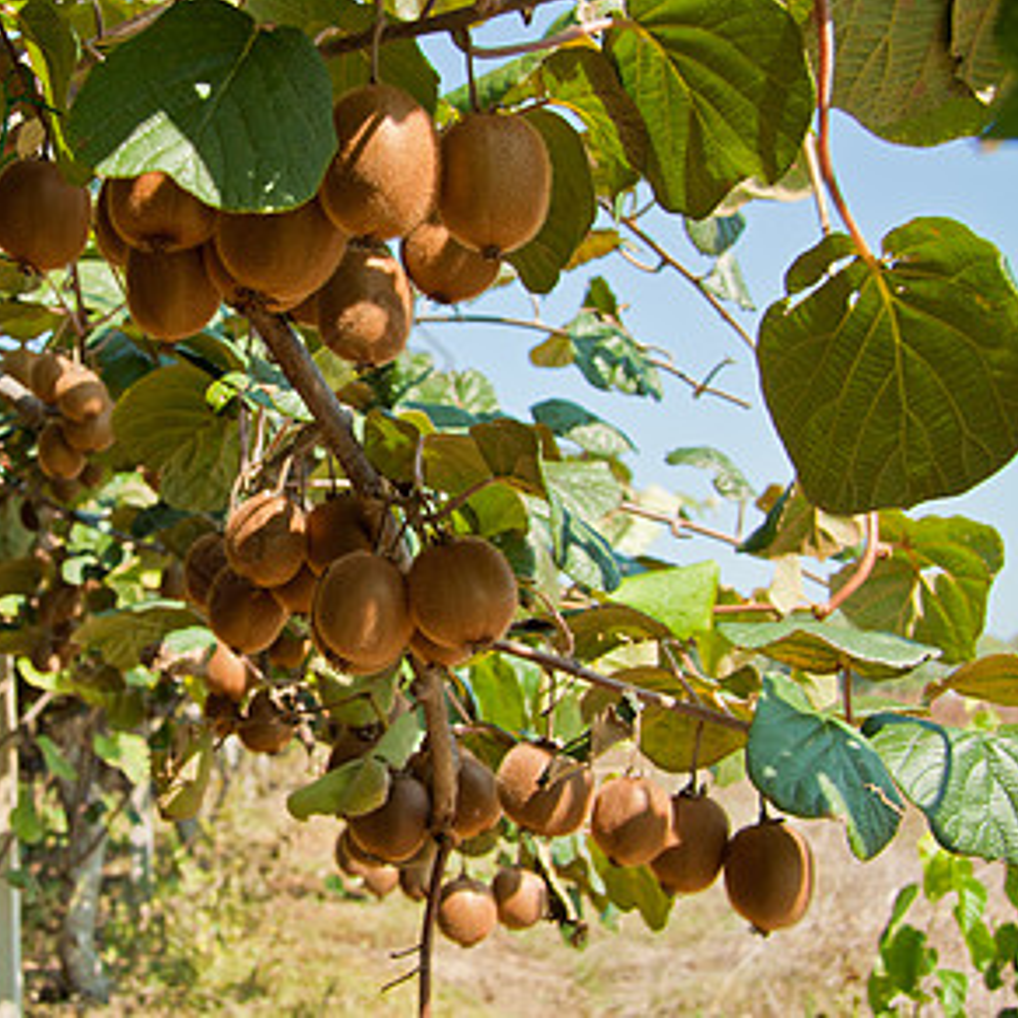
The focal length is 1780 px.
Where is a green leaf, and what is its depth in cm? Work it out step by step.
Position in the image: (211, 110)
Endpoints: (82, 92), (330, 127)
Span in the image = √((330 − 82)² + (127 − 92)²) = 250 px
True span ≈ 10.0 cm
Depth = focal length × true span / span in the image = 1780 × 10.0 / 250 = 71.2 cm
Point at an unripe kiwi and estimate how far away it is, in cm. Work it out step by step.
Position in the image: (379, 162)
Endpoints: (376, 239), (386, 85)
Span in the image = √((386 − 376)² + (239 − 85)²) = 154 px
True span ≈ 6.6 cm
Depth = focal length × true span / span in the image = 1780 × 6.6 / 154 = 76.3 cm
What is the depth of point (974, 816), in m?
0.889
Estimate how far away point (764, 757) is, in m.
0.889
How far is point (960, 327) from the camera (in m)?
0.846
